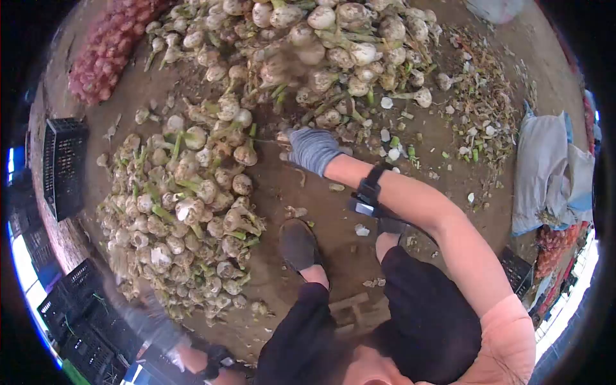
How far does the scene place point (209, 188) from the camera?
1.346 ft

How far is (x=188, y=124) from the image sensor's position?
0.452 m

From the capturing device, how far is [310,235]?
0.511 meters

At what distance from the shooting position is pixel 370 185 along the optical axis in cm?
30.0

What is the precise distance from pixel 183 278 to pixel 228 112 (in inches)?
19.18

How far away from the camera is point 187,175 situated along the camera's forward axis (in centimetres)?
39.1

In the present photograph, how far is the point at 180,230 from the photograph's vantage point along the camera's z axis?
383 millimetres

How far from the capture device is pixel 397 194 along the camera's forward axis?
0.285 meters

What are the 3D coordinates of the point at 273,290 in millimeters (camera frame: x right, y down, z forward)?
(-113, 317, 599)

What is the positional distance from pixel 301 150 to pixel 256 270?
423 mm

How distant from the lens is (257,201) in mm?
524

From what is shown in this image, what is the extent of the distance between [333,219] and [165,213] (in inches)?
16.57

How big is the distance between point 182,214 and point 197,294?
1.126 feet

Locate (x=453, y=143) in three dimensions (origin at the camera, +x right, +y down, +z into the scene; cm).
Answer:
(42.8, -15.2, 44.7)

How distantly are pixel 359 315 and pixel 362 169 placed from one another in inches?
19.40

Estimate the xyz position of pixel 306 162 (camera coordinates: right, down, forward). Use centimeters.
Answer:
(-0.2, -6.1, 36.2)

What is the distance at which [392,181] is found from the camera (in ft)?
0.947

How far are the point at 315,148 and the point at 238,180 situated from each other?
8.42 inches
